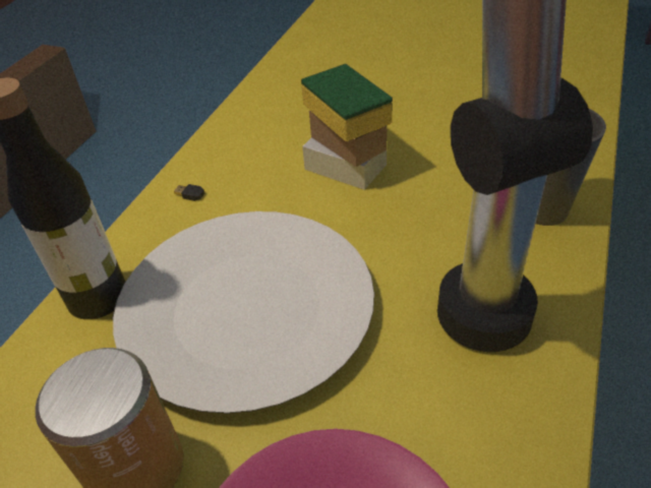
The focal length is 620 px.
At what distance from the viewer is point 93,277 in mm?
556

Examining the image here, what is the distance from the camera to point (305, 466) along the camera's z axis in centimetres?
45.8

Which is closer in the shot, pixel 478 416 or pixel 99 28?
pixel 478 416

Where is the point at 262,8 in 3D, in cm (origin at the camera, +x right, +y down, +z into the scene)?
(-27.3, -102.7, 268.3)

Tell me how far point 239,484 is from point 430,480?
138 mm

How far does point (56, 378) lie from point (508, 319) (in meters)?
0.350

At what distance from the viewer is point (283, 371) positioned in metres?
0.522

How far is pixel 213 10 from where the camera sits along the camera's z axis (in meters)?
2.698

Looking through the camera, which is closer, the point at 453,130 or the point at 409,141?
the point at 453,130

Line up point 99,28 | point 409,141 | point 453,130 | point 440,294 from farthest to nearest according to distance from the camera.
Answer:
1. point 99,28
2. point 409,141
3. point 440,294
4. point 453,130

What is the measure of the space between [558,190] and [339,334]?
0.263m

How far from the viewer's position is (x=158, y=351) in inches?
21.39

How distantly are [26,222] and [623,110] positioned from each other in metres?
1.932

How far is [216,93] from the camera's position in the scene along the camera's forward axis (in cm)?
218.8

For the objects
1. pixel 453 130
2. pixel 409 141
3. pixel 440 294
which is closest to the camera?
pixel 453 130

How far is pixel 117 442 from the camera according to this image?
1.270 feet

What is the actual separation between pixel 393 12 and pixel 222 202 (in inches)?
20.95

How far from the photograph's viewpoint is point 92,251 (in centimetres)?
54.3

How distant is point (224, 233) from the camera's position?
2.116ft

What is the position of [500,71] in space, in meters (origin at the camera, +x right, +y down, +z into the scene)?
(0.110, -0.108, 0.384)

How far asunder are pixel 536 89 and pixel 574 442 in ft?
0.887

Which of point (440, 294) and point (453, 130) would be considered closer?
point (453, 130)

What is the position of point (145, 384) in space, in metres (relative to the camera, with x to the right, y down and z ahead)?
(-0.118, 0.092, 0.404)
